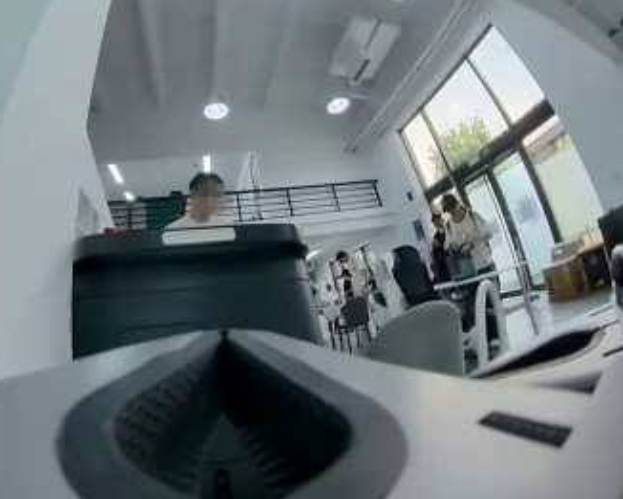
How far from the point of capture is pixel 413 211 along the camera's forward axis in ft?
21.996

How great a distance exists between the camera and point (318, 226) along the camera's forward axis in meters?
6.454

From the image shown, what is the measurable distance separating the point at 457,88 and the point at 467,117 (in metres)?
0.616

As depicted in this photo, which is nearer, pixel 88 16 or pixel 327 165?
pixel 88 16

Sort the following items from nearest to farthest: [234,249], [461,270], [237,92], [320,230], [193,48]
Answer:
[234,249]
[461,270]
[193,48]
[237,92]
[320,230]

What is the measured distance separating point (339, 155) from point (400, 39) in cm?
291.1

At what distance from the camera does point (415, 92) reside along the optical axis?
227.18 inches

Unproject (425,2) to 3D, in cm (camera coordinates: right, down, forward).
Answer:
(236.4, -417.8, 413.3)

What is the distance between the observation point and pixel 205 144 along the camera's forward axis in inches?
212.97

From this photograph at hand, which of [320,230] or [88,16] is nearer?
[88,16]

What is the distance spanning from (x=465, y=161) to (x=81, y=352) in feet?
21.681

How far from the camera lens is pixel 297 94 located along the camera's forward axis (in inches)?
225.85

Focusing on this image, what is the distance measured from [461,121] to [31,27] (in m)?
6.646

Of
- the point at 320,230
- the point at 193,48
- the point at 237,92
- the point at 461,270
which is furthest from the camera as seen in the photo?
the point at 320,230

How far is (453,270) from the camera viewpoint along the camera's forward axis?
9.124ft

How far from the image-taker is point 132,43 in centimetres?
333.5

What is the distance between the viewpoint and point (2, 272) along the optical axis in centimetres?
18.3

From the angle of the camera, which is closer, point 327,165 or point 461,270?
point 461,270

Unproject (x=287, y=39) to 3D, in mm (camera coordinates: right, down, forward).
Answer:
(-221, -3704, 4335)

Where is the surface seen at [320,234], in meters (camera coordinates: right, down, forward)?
(0.194, -0.328, 6.446)

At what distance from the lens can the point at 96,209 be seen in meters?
1.963

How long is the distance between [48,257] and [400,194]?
23.437ft

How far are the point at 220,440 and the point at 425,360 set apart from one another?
0.512 metres
